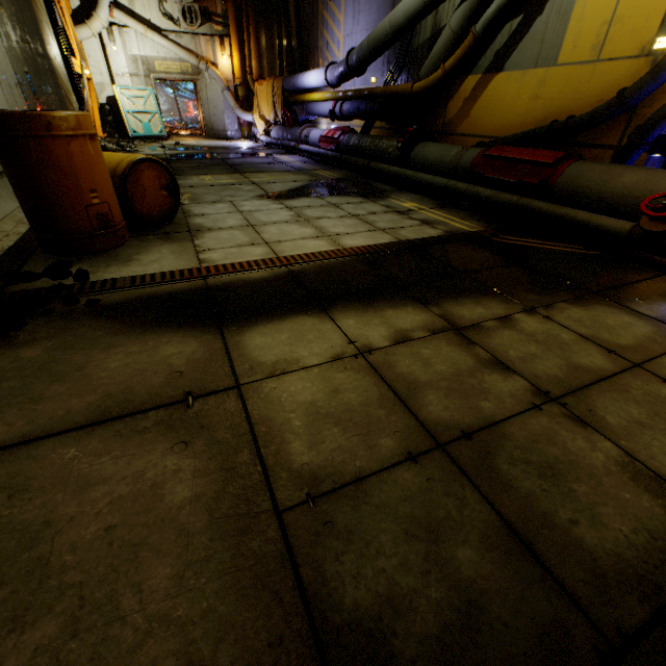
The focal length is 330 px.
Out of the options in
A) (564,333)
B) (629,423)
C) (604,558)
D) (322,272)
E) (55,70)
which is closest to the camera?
(604,558)

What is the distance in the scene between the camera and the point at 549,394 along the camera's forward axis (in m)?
1.79

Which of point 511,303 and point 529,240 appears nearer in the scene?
point 511,303

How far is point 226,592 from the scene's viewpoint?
1.02 metres

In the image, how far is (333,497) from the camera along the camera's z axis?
1.28 m

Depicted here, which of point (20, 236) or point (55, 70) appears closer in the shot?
point (20, 236)

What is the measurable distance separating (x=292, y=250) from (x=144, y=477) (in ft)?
8.88

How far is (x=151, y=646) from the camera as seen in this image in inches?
36.1

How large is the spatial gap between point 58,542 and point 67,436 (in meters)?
0.51

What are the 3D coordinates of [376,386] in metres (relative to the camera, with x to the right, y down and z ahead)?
(0.24, 0.29, 1.82)

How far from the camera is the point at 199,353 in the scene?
2029mm

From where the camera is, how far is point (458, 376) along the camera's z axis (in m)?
1.90

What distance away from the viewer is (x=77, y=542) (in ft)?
3.71

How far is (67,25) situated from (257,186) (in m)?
12.4

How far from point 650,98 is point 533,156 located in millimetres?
1483

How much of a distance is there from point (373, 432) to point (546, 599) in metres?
0.79

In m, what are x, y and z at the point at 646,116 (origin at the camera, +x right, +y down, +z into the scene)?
(4.27, -2.95, 4.53)

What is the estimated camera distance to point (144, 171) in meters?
3.81

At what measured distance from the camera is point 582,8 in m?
4.93

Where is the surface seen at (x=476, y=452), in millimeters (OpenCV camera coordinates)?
(634, 528, 1475)

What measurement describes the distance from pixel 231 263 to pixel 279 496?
243cm

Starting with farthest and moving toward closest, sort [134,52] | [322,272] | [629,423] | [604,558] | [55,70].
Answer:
[134,52] → [55,70] → [322,272] → [629,423] → [604,558]
